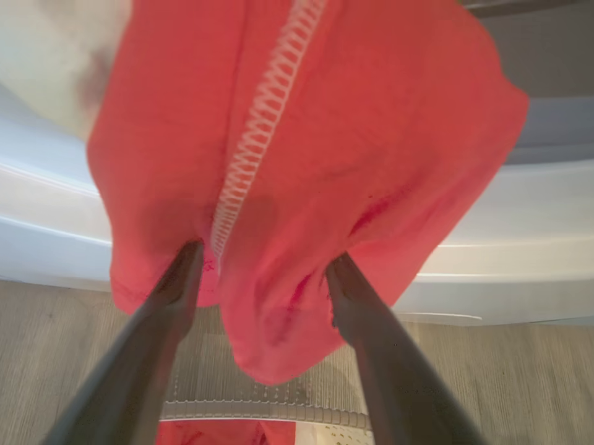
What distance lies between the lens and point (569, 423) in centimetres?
47.3

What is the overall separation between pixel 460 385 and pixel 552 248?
37.6 cm

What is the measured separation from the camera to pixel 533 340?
0.51m

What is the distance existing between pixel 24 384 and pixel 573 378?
0.77 m

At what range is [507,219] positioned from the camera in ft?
0.48

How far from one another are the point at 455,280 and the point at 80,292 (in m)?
0.40

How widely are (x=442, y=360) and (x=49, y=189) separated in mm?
502

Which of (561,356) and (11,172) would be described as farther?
(561,356)

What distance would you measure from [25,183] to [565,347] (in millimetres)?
728

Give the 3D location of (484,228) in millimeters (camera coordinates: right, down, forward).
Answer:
(92, 3, 157)

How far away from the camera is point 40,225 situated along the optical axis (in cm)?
14.1

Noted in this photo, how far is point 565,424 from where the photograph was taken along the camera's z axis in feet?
1.54

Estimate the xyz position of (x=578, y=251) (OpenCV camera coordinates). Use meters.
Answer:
(0.134, 0.014, 0.153)

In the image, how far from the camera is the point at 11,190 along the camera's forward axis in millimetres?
126

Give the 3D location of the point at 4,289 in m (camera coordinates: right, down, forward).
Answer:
(-0.351, 0.082, 0.333)

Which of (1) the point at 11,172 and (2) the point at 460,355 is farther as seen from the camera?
(2) the point at 460,355

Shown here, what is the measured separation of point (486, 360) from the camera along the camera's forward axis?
474mm

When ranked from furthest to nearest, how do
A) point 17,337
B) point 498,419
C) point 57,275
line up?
point 498,419 → point 17,337 → point 57,275

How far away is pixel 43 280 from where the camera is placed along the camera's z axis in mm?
301

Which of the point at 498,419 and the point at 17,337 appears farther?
the point at 498,419

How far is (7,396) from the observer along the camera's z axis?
0.30 meters

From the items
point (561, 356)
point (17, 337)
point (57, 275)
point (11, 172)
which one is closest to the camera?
point (11, 172)

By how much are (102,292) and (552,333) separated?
0.69 m
